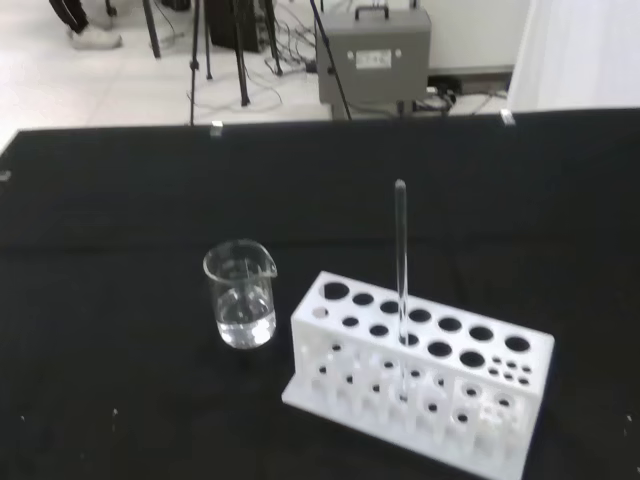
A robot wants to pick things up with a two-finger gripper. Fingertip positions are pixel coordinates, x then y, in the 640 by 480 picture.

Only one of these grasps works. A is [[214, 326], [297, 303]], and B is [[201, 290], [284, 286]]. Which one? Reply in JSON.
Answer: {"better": "B", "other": "misses"}

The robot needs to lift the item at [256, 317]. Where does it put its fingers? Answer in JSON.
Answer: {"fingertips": [[198, 288], [284, 273]]}

